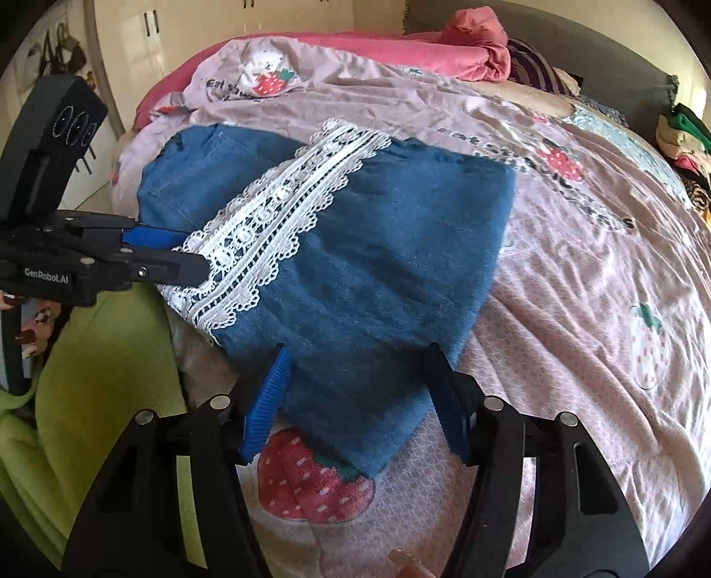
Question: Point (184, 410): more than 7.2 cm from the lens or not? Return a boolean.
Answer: true

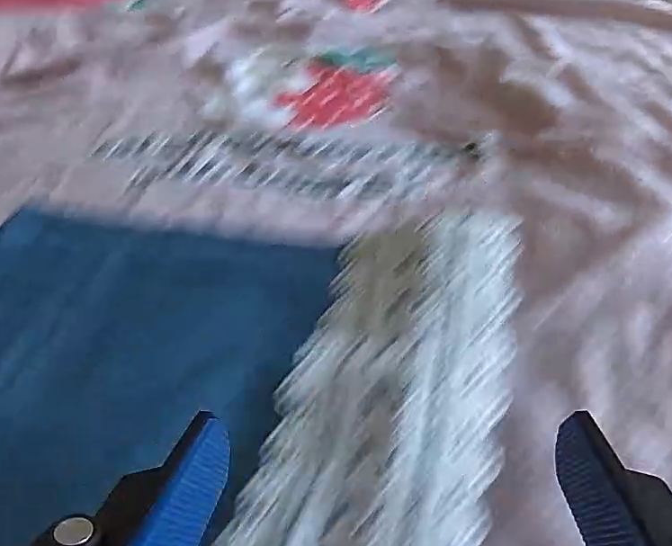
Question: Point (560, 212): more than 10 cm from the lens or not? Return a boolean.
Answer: true

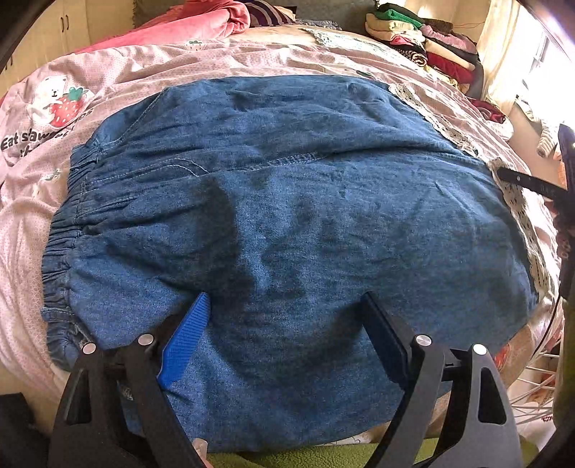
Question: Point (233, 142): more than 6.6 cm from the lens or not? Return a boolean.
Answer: true

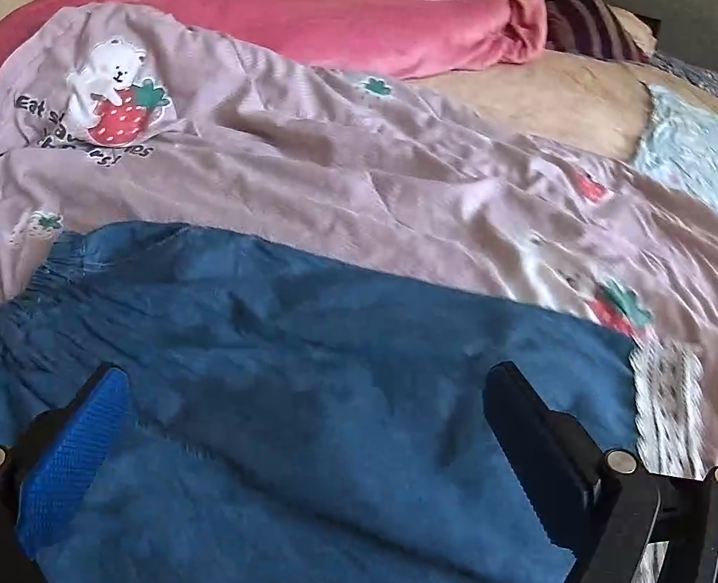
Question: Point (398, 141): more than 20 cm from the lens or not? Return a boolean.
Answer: true

